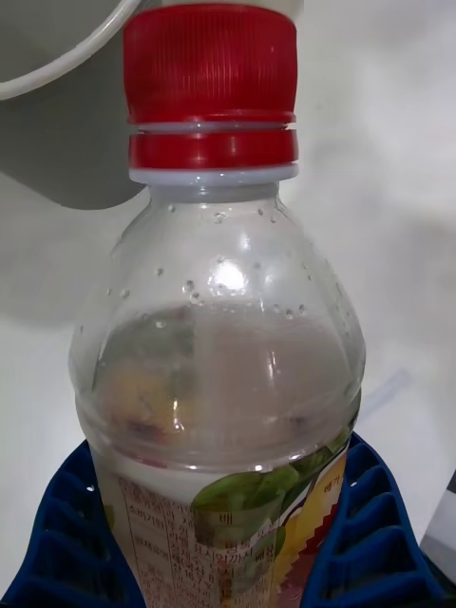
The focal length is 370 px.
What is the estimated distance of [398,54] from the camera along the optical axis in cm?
41.4

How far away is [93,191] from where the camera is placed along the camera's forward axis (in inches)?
13.38

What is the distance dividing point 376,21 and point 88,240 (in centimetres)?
40.1

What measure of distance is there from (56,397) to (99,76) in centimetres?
29.5

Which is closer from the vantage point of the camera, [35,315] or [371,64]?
[35,315]

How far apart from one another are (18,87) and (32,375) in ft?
0.947

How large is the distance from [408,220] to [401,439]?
0.769 feet

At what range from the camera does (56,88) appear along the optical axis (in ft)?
0.626

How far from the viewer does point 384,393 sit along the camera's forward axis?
393 millimetres

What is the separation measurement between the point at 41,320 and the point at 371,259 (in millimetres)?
351

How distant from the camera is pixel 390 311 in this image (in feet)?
1.304

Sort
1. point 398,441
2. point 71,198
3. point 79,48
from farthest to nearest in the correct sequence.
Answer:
point 398,441 > point 71,198 > point 79,48

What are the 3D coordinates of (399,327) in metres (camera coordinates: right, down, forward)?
(0.185, 0.023, 0.397)

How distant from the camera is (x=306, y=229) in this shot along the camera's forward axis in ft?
1.303

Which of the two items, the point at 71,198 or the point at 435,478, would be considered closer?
the point at 71,198

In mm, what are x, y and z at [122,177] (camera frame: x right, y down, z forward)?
(-92, -114, 328)

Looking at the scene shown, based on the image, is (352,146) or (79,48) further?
(352,146)

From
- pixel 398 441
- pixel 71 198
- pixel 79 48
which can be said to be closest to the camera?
pixel 79 48

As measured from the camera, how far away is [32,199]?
0.382 m

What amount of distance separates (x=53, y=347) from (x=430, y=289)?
0.401 m

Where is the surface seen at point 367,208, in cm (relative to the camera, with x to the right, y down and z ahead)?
(15.2, -10.6, 40.2)

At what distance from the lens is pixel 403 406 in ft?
1.291

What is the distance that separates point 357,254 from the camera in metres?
0.399
